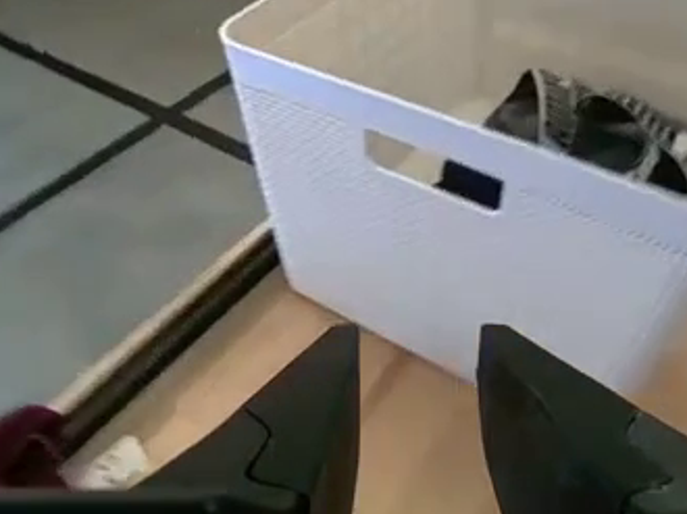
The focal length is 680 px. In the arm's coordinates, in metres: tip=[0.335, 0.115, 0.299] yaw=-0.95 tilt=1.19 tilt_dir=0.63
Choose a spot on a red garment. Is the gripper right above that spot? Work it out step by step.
Red garment: at (7, 456)
Spot straight below the gripper: below the picture
Gap right in the picture ≈ -0.203 m
Gap up in the picture ≈ 0.115 m
Picture right, in the arm's axes = (cos(yaw), sin(yaw)) = (cos(-0.95), sin(-0.95)) = (0.582, -0.813)
Picture up, in the arm's axes = (-sin(yaw), cos(yaw)) = (0.813, 0.582)
Move = gap right * picture right + gap up * picture up = -0.203 * (0.582, -0.813) + 0.115 * (0.813, 0.582) = (-0.025, 0.232) m
Target = tip + move = (0.335, 0.115) + (-0.025, 0.232) = (0.310, 0.347) m
Length of the move = sqrt((-0.025)^2 + 0.232^2) = 0.233 m
Lined up (within 0.02 m)? 0.233 >= 0.02, so no
